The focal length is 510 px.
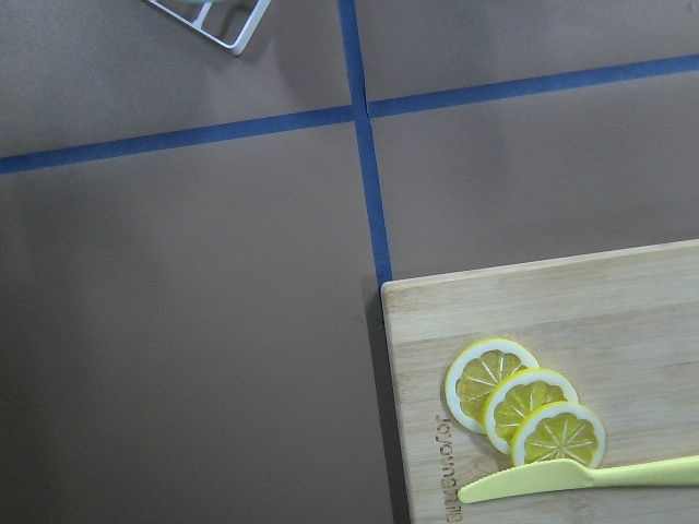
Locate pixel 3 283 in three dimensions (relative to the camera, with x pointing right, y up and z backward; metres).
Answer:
(-0.219, -0.012, -0.320)

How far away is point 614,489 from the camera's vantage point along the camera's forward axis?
0.318m

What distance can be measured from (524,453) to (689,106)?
23.5 cm

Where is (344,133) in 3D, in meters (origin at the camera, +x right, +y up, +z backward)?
(-0.003, 0.081, -0.312)

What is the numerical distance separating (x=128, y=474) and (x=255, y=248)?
0.558ft

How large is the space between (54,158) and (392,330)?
9.21 inches

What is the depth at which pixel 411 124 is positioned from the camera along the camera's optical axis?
0.312 m

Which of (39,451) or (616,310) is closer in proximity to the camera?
(616,310)

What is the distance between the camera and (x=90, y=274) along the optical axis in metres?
0.320

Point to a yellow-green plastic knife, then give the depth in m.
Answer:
(578, 477), 0.308 m

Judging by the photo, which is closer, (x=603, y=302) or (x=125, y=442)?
(x=603, y=302)

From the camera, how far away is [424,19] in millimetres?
307

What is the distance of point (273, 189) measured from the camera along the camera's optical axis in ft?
1.034

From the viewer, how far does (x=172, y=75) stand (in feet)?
1.014

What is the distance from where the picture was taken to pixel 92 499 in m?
0.331

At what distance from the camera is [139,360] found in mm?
324

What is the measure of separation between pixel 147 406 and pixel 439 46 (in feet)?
0.953
